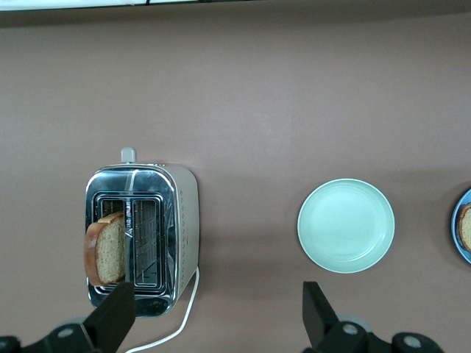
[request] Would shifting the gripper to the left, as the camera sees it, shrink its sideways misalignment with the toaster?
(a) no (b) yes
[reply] (b)
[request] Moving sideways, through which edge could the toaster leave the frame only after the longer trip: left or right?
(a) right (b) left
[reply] (a)
